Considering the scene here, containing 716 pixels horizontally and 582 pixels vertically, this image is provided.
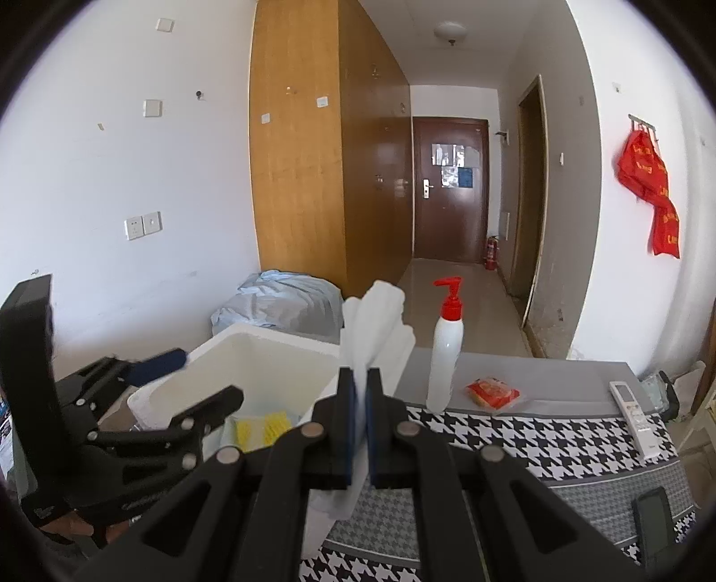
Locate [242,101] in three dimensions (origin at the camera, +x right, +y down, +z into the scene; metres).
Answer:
(-0.669, -1.168, 1.150)

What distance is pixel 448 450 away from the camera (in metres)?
0.067

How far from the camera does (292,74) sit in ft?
3.489

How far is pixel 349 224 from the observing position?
1422 mm

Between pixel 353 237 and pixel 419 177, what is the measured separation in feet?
7.945

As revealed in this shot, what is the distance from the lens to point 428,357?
1.640ft

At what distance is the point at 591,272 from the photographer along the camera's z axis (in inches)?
36.63

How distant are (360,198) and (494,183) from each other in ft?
8.267

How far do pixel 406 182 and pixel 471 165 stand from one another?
3.282ft

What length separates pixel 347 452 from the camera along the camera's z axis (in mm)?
71

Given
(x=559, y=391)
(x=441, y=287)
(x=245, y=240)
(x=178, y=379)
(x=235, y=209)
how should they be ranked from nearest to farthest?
(x=178, y=379), (x=559, y=391), (x=235, y=209), (x=245, y=240), (x=441, y=287)

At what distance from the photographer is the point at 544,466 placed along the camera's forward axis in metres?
0.251

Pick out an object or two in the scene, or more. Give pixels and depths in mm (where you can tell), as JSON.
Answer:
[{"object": "houndstooth tablecloth", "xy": [537, 443], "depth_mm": 288}, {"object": "white plastic bag", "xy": [376, 314], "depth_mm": 136}, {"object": "remote", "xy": [633, 410]}, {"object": "dark phone", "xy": [653, 519]}, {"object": "box", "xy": [269, 340], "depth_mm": 280}, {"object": "red packet", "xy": [492, 392], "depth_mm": 369}]

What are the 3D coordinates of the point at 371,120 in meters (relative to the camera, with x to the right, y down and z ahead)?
(0.084, -1.236, 1.540)

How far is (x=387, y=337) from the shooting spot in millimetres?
130

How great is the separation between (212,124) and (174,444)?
4.913 ft

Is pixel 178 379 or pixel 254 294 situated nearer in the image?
pixel 178 379

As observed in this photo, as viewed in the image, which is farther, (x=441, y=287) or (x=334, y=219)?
(x=441, y=287)
